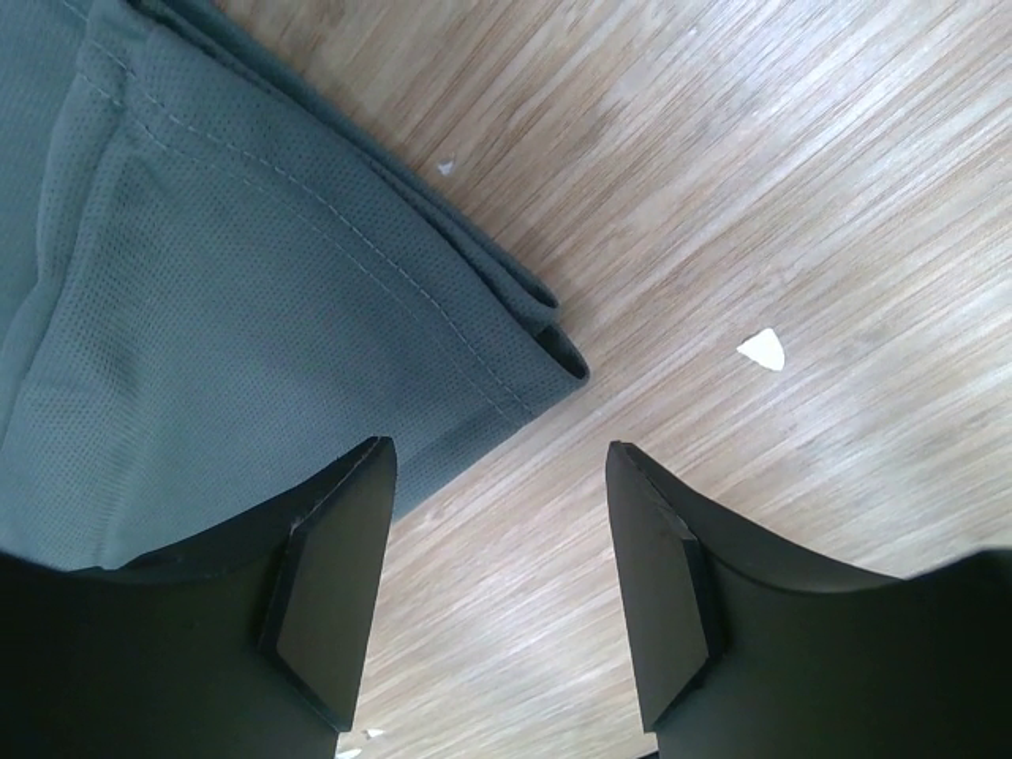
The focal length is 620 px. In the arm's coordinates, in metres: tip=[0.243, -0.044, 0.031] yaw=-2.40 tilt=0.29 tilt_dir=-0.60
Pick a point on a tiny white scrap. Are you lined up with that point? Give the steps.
Tiny white scrap: pixel (764, 348)
Where the gripper would land: (501, 418)
Offset right in the picture ≈ 0.066 m
Offset up in the picture ≈ 0.018 m
Picture right, in the arm's axes = (cos(yaw), sin(yaw)) = (cos(-2.40), sin(-2.40)) = (-0.737, -0.675)
Picture up, in the arm's axes = (-sin(yaw), cos(yaw)) = (0.675, -0.737)
Move = offset right × picture right + offset up × picture up = 0.066 × (-0.737, -0.675) + 0.018 × (0.675, -0.737) = (-0.036, -0.058) m
Target = tip + move = (0.243, -0.044) + (-0.036, -0.058) = (0.207, -0.102) m
Distance to move = √((-0.036)² + (-0.058)²) = 0.068 m
Lined up (within 0.02 m)? 0.068 ≥ 0.02, so no
